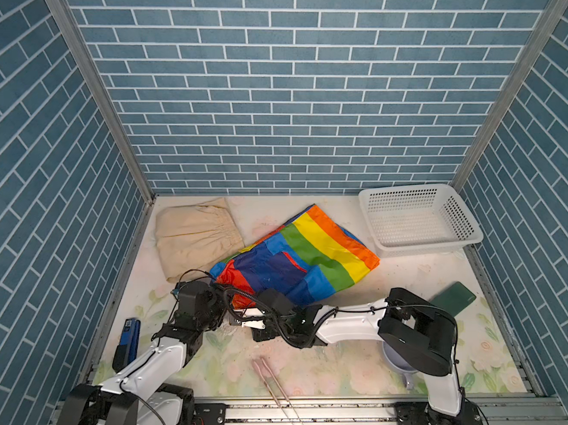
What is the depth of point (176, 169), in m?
1.18
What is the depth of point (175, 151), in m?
1.13
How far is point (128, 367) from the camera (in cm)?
51.0
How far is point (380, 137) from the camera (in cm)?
106.9
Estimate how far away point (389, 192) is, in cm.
113.1
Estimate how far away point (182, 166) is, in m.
1.18
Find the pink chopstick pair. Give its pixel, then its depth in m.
(269, 372), 0.798 m
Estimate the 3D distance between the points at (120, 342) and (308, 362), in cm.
49.7
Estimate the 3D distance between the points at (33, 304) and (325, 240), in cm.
81.0
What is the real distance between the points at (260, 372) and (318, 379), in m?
0.15
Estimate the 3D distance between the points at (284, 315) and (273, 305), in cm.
3.0
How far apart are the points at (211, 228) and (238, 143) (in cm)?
30.8
